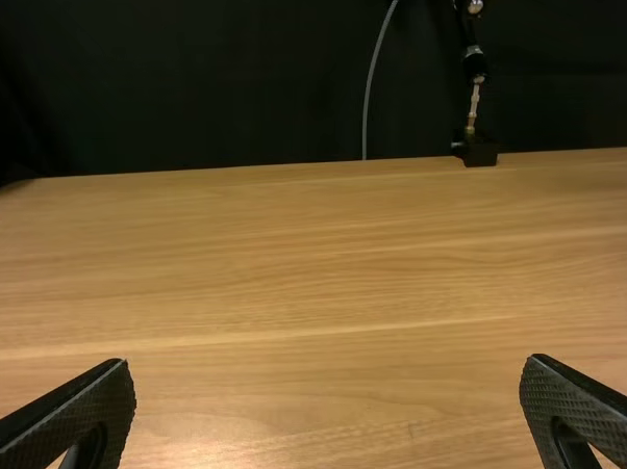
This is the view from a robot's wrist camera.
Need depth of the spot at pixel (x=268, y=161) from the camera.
70.6 cm
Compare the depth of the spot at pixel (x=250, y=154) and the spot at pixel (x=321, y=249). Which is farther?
The spot at pixel (x=250, y=154)
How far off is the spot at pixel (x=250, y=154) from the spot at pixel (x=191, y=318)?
42.3 cm
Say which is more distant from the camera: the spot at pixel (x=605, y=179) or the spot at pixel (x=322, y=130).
The spot at pixel (x=322, y=130)
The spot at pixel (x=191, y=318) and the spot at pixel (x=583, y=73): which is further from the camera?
The spot at pixel (x=583, y=73)
